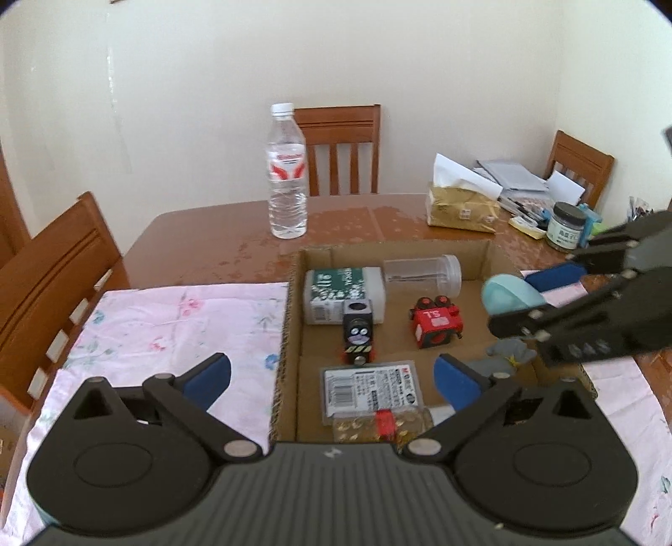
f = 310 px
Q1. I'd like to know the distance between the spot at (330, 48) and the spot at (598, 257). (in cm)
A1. 117.9 centimetres.

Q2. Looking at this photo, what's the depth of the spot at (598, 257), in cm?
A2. 15.5 centimetres.

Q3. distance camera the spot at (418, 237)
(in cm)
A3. 50.7 centimetres.

